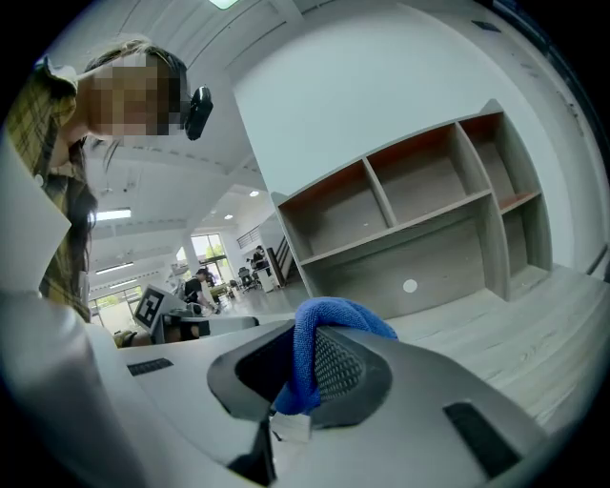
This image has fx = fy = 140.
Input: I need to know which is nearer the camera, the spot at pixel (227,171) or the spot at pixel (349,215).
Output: spot at pixel (349,215)
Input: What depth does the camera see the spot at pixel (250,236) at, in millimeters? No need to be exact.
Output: 3798
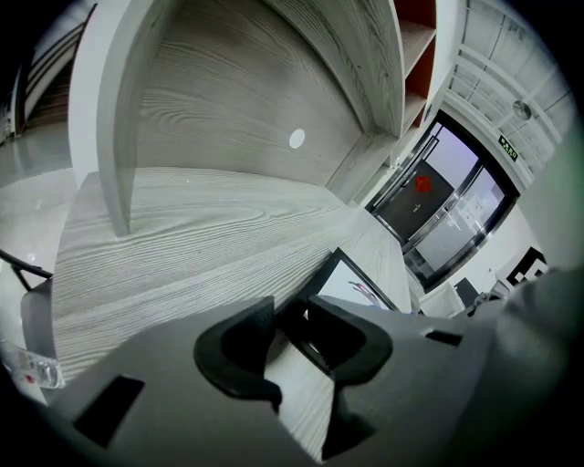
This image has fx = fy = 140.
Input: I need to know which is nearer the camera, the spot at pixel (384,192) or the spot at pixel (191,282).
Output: spot at pixel (191,282)
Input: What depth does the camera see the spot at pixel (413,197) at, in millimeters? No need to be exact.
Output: 1836
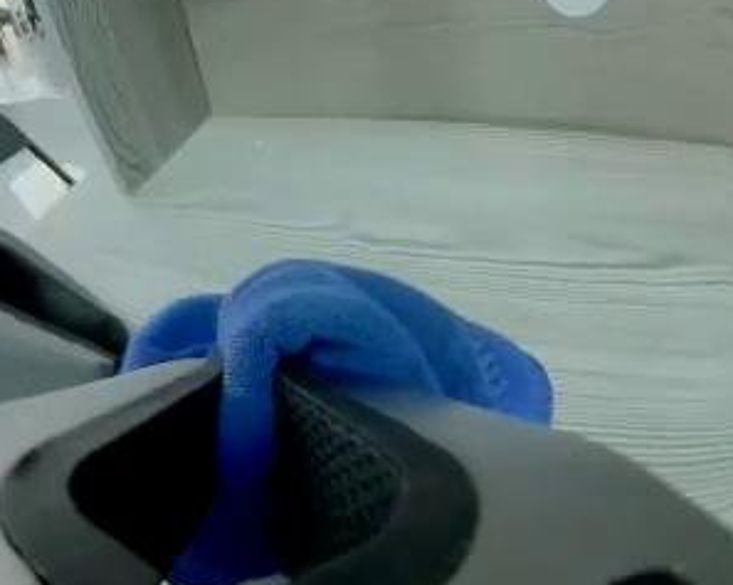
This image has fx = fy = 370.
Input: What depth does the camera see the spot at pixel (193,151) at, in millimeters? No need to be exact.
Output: 263
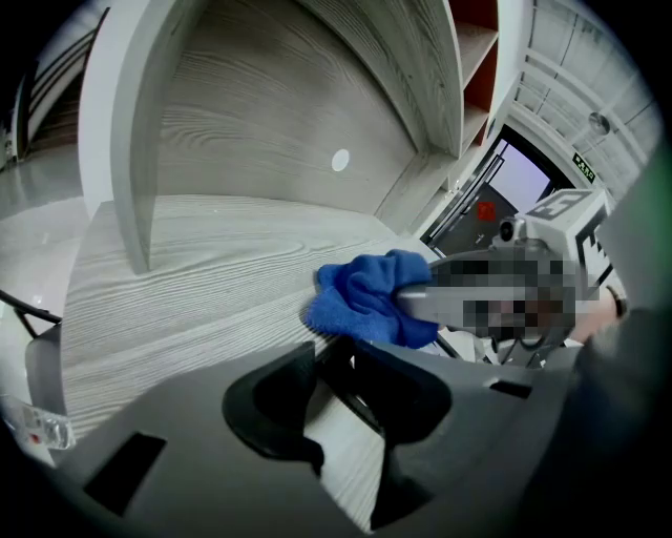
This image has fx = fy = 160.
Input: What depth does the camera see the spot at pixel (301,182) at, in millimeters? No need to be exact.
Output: 273
